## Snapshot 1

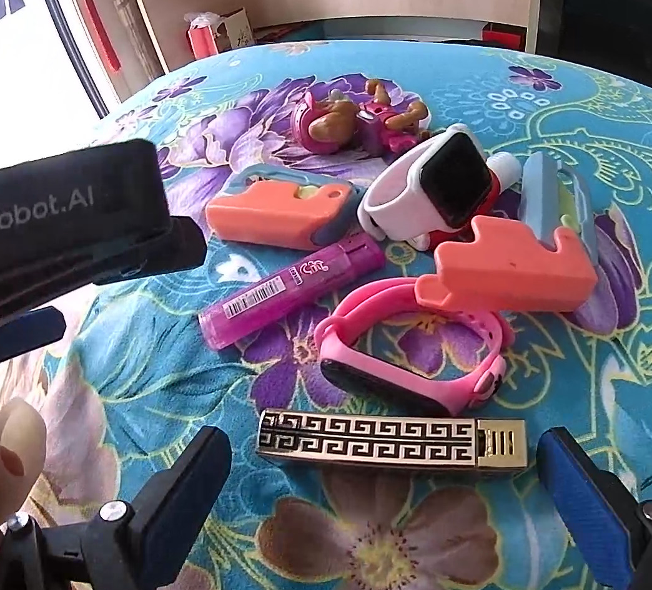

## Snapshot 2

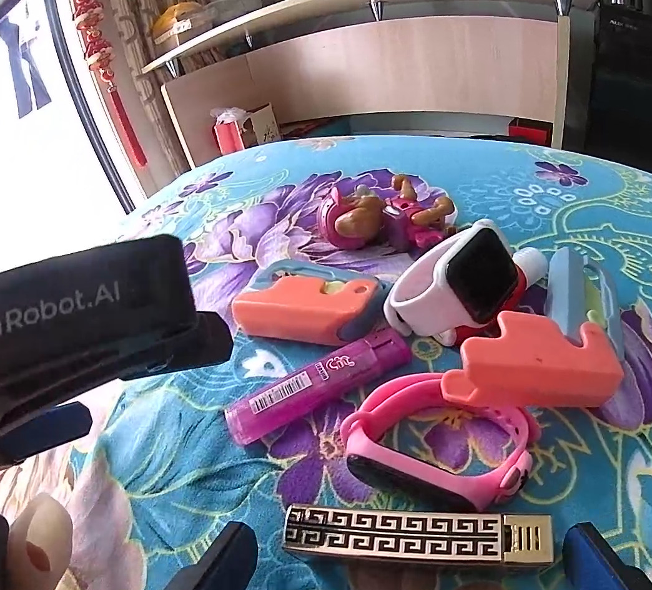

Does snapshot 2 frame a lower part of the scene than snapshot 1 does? no
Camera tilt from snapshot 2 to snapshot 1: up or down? down
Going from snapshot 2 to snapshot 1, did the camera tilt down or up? down
